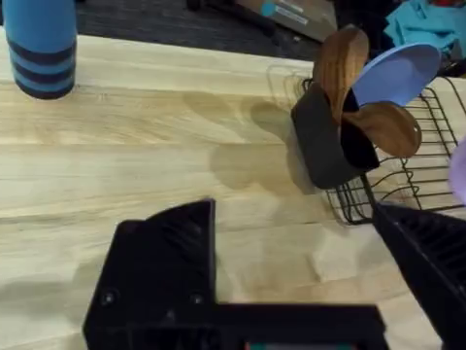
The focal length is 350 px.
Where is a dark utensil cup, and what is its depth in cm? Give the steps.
Position in the image: (339, 154)
Opposite edges: (307, 90), (350, 179)
Span in the image = sqrt((350 - 307)**2 + (179 - 90)**2) = 99 px
Actual span ~ 14.4 cm
Distance = focal length * actual span / span in the image = 350 * 14.4 / 99 = 50.9 cm
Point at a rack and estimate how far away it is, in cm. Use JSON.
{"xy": [408, 181], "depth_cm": 67.9}
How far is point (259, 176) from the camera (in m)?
0.554
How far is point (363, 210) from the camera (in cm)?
60.8
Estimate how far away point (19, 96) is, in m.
0.459
